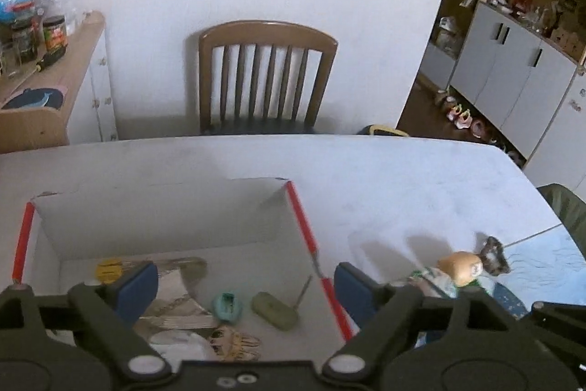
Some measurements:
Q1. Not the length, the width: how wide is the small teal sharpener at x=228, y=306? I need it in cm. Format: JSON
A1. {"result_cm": 3.1}

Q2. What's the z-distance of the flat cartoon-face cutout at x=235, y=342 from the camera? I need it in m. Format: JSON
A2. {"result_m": 0.300}

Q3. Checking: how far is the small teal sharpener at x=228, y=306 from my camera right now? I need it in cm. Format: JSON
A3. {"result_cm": 34.2}

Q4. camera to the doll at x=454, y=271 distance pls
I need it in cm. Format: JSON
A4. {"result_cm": 37.2}

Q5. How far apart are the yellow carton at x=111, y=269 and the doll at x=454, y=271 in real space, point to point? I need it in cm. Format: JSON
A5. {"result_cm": 41.5}

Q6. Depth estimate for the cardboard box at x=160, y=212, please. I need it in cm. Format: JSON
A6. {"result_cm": 35.0}

